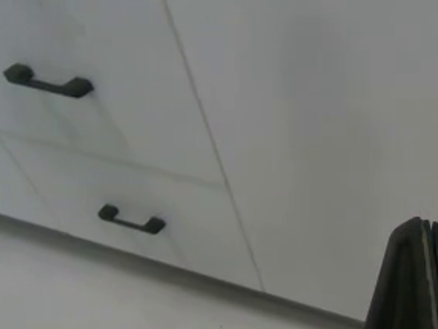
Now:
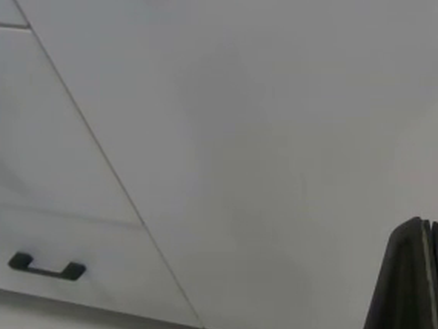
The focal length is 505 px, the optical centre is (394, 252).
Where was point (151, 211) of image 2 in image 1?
[237, 172]
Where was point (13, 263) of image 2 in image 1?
[101, 213]
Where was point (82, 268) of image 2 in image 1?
[162, 223]
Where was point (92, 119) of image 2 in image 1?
[199, 79]
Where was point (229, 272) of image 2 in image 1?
[300, 238]
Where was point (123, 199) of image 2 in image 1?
[213, 158]
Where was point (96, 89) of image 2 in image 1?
[207, 51]
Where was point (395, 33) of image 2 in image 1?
out of view
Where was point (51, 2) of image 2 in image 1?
out of view
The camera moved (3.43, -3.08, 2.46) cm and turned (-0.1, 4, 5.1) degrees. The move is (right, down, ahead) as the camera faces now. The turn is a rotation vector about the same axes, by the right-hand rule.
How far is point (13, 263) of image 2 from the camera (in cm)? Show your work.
Match in image 1: (101, 213)
Lens distortion: too large to triangulate
Estimated depth ≈ 66.3 cm
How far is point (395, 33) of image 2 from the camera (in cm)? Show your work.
Match in image 1: out of view, so can't triangulate
Estimated depth ≈ 34.6 cm
